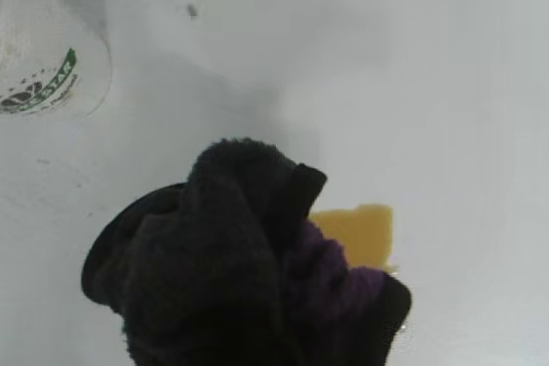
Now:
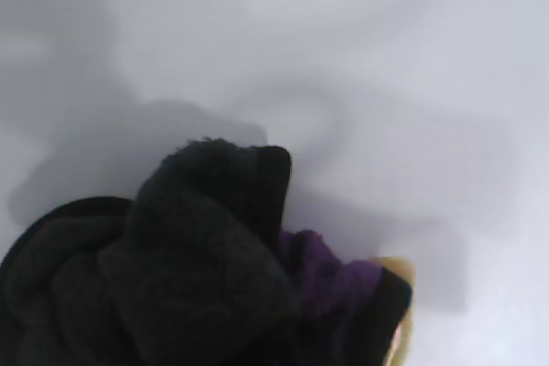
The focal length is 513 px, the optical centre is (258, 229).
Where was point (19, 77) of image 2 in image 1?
[212, 111]
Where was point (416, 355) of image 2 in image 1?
[393, 260]
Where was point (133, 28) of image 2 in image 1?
[266, 92]
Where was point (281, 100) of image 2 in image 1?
[332, 127]
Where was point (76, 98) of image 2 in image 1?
[236, 122]
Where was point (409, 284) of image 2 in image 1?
[391, 221]
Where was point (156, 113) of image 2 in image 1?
[272, 131]
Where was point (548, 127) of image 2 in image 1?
[464, 147]
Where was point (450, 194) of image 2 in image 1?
[414, 177]
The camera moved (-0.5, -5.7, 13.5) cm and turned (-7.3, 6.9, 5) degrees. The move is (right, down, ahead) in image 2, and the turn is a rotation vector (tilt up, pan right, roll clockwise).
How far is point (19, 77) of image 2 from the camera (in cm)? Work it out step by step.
Same point in image 1: (212, 111)
Lens distortion: small
Without the rotation = (212, 111) rotated by (7.3, -6.9, -5) degrees = (132, 44)
Disparity in x = 132 - 19 = 113 px
Pixels from centre = 132 - 258 = -126 px
Depth = (focal length * move right - pixels from centre * move ahead) / disparity = (513 * (-0.5) - (-126) * 13.5) / 113 = (-256.5 - (-1701)) / 113 = 1444.5 / 113 = 12.8 cm
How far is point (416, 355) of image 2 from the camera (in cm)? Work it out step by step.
Same point in image 1: (393, 260)
Lens distortion: small
Without the rotation = (393, 260) rotated by (7.3, -6.9, -5) degrees = (328, 186)
Disparity in y = 186 - 355 = -169 px
Pixels from centre = 186 - 229 = -43 px
Depth = (focal length * move down - pixels from centre * move ahead) / disparity = (513 * (-5.7) - (-43) * 13.5) / (-169) = (-2924.1 - (-580.5)) / (-169) = -2343.6 / (-169) = 13.9 cm
